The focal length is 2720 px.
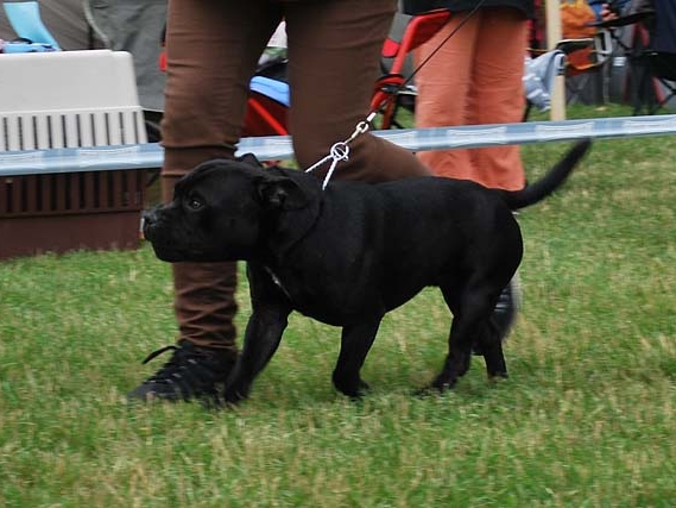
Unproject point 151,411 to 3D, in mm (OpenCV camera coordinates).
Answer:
(-460, 387, 6716)

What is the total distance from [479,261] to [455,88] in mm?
5339

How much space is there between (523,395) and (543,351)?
3.65 feet

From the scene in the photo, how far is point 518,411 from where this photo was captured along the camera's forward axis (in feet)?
21.9

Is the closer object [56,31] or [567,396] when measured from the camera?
[567,396]

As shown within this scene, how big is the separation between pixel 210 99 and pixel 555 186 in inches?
47.1

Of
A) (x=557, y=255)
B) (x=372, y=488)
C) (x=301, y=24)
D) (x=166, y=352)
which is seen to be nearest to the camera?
(x=372, y=488)

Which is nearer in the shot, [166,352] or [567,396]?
[567,396]

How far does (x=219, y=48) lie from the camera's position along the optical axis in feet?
22.3

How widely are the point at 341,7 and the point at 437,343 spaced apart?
2.02 metres

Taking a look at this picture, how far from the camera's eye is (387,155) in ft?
24.2

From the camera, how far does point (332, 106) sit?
269 inches

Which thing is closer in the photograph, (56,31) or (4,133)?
(4,133)

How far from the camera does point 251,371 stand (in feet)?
22.5

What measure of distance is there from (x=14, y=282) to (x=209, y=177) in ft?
13.8

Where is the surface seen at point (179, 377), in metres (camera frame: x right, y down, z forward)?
(-0.41, 0.32, 7.11)

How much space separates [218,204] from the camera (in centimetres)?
636

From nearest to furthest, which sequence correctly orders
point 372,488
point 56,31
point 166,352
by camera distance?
point 372,488, point 166,352, point 56,31

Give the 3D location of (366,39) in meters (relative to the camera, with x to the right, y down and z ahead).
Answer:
(0.07, -0.54, 6.82)

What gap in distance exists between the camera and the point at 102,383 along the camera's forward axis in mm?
7502

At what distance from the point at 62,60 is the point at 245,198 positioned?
17.7 ft

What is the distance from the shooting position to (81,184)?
11.8 meters

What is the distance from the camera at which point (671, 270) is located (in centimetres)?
1028
